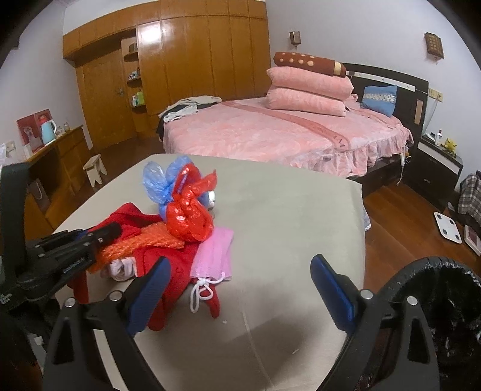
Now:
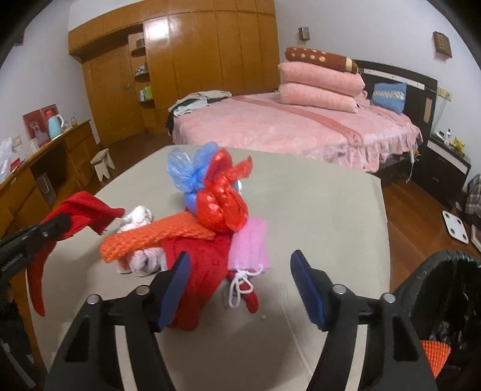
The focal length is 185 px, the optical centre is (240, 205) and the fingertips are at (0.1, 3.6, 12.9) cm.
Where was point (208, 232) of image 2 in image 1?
[178, 241]
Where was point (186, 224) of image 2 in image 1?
[156, 235]
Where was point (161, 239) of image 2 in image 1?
[134, 249]
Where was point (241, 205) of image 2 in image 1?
[206, 216]
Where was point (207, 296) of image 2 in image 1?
[172, 301]
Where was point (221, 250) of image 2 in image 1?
[186, 259]
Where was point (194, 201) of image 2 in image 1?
[164, 213]
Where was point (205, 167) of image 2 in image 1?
[175, 181]
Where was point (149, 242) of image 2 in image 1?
[124, 252]
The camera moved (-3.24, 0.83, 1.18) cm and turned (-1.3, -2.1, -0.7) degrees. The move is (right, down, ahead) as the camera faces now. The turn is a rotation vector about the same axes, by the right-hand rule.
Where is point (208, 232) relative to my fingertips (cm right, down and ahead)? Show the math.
In image 1: (178, 241)
Lens distortion: too large to triangulate
Estimated depth ≈ 19.9 cm
Right of the camera = (x - centre x) × depth / focal length = (208 - 240) × 19.9 / 185 = -3.4 cm
Down from the camera = (y - centre y) × depth / focal length = (232 - 205) × 19.9 / 185 = 2.9 cm
Offset = (right, down, depth) - fingertips = (-3.4, 2.9, 19.9) - (0.1, 3.6, 12.9) = (-3.5, -0.7, 7.0) cm
If I closed now, would that point be between the fingertips? no
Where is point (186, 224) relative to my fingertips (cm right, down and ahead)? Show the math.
In image 1: (156, 235)
Lens distortion: too large to triangulate
Estimated depth ≈ 19.0 cm
Right of the camera ≈ -5.8 cm
Down from the camera ≈ 2.1 cm
Offset = (right, down, depth) - fingertips = (-5.8, 2.1, 19.0) - (0.1, 3.6, 12.9) = (-5.9, -1.5, 6.1) cm
If I closed now, would that point be between the fingertips? no
